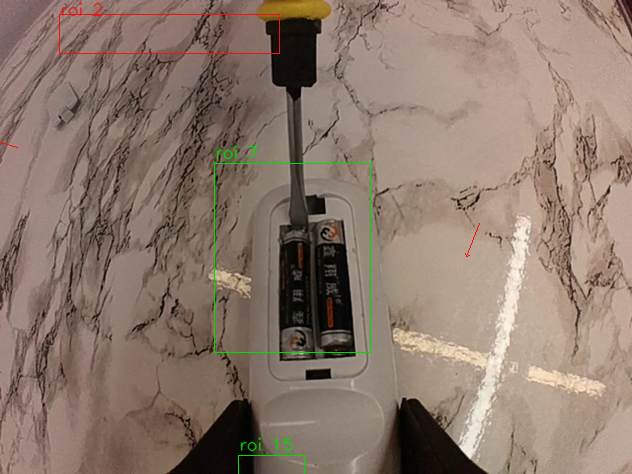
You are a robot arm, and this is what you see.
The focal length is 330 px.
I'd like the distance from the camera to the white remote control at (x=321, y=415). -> 0.080 m
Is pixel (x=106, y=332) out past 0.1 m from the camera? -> yep
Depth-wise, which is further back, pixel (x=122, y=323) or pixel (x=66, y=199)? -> pixel (x=66, y=199)
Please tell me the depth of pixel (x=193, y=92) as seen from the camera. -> 0.168 m
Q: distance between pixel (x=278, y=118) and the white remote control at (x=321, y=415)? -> 0.130 m
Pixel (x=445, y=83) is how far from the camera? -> 0.147 m
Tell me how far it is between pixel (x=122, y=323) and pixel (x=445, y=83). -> 0.196 m
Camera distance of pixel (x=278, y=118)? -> 0.153 m
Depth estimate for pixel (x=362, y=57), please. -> 0.158 m
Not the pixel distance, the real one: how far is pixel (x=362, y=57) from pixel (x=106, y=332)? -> 0.191 m
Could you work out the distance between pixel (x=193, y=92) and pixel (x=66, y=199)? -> 0.102 m
